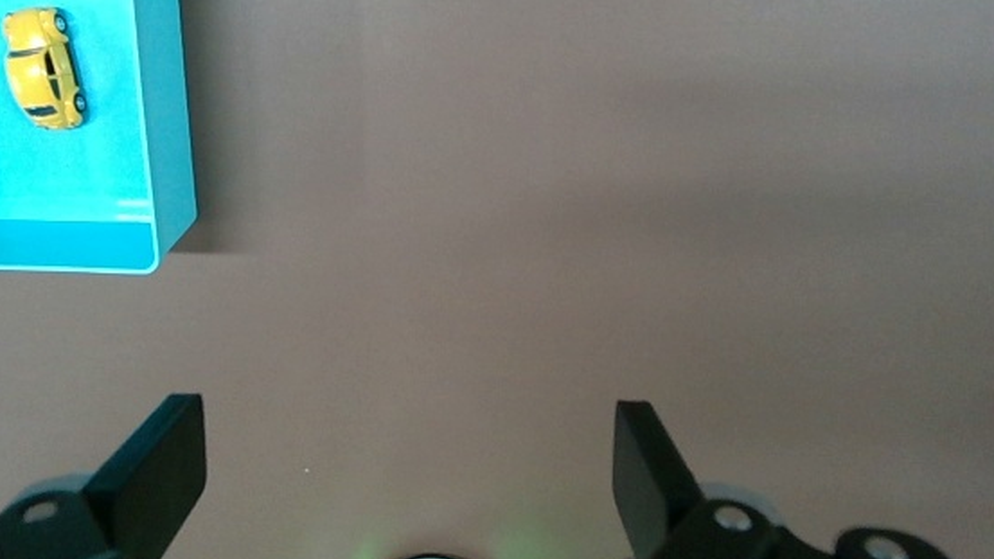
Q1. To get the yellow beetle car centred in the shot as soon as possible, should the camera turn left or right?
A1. left

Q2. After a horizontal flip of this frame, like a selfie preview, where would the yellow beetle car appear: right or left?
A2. right

